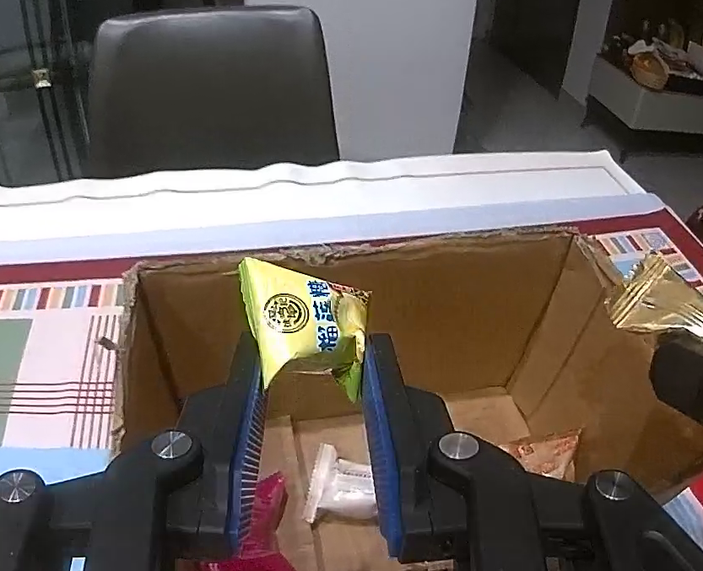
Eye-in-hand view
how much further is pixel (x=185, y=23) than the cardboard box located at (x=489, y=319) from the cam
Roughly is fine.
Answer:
roughly 39 cm
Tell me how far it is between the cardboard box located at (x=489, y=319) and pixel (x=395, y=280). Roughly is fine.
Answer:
roughly 7 cm
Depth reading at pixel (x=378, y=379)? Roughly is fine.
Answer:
roughly 10 cm
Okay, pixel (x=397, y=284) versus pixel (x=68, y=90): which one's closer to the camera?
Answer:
pixel (x=397, y=284)
